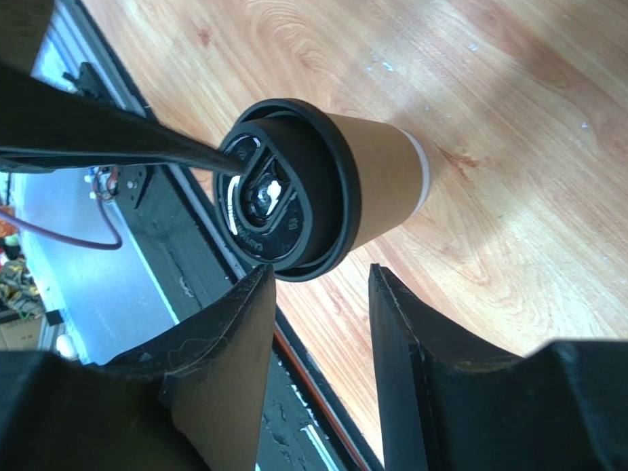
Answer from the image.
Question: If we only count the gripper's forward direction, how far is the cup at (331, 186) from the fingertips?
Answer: Approx. 46 mm

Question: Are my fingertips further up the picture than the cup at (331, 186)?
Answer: No

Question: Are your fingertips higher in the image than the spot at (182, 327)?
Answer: Yes

